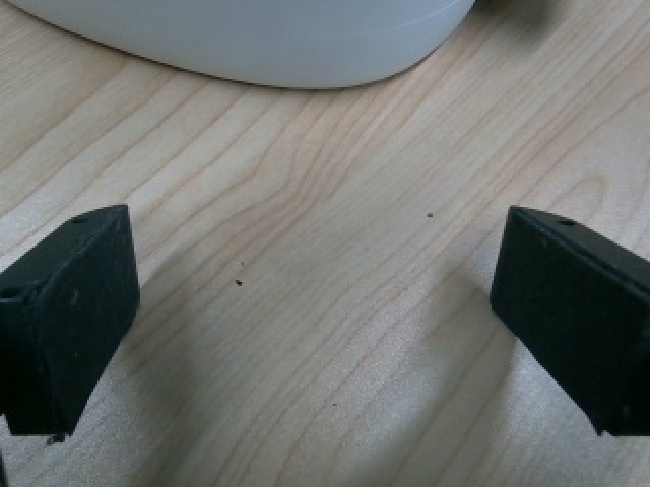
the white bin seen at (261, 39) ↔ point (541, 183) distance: 8.2cm
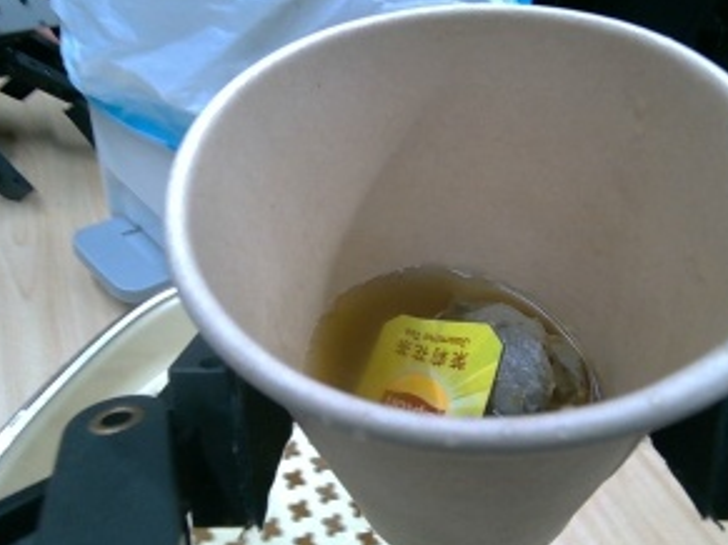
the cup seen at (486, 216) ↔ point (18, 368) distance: 30.0cm
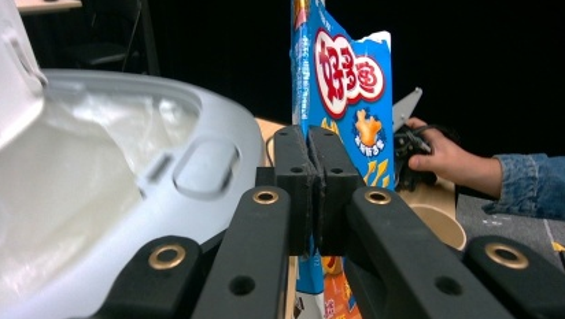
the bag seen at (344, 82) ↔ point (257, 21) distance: 114.3cm
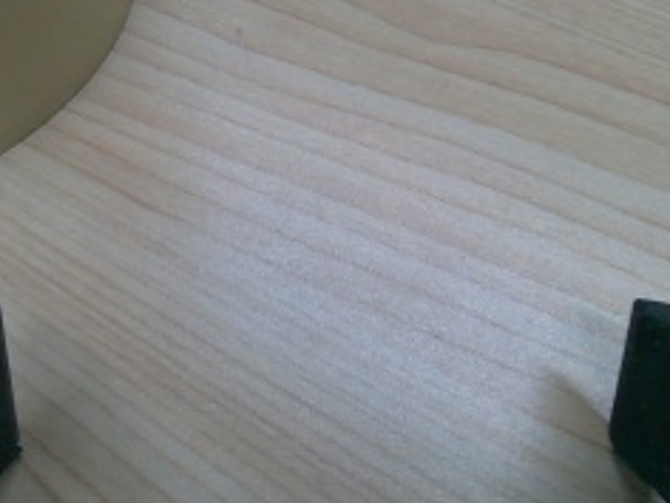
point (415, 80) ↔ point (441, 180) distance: 2.5cm
